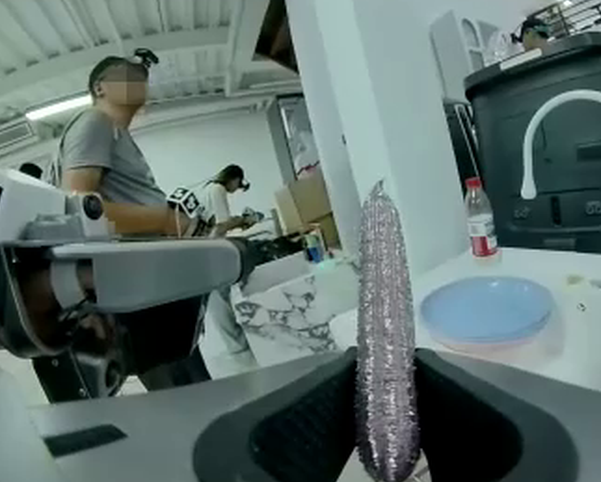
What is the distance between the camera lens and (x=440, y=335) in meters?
0.42

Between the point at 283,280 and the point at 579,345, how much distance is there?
3.675 feet

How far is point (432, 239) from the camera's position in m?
0.71

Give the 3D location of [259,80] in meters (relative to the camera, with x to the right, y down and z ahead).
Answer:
(-0.667, -2.187, 3.656)

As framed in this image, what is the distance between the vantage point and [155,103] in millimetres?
3688

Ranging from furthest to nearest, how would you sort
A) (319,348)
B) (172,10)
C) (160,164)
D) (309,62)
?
(160,164)
(172,10)
(309,62)
(319,348)

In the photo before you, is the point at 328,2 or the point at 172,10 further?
the point at 172,10

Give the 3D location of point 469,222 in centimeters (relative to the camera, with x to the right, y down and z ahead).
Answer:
(39.5, -3.9, 57.9)

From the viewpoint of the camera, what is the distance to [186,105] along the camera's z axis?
3.77 meters

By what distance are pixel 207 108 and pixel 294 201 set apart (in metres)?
2.93

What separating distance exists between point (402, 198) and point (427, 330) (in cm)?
33.8

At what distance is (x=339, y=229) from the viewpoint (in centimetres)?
173.4

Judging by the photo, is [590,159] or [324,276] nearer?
[590,159]

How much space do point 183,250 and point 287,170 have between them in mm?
2637

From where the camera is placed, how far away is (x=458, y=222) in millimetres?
729

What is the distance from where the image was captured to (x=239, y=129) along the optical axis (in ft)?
13.40

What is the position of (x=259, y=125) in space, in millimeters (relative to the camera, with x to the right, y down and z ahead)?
(-671, -1703, 4122)

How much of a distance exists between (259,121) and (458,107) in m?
3.55

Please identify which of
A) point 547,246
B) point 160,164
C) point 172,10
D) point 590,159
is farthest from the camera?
point 160,164

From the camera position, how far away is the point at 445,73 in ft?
5.67

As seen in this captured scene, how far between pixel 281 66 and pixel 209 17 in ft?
3.29

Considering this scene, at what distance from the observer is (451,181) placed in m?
0.71

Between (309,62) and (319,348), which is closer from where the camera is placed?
(319,348)
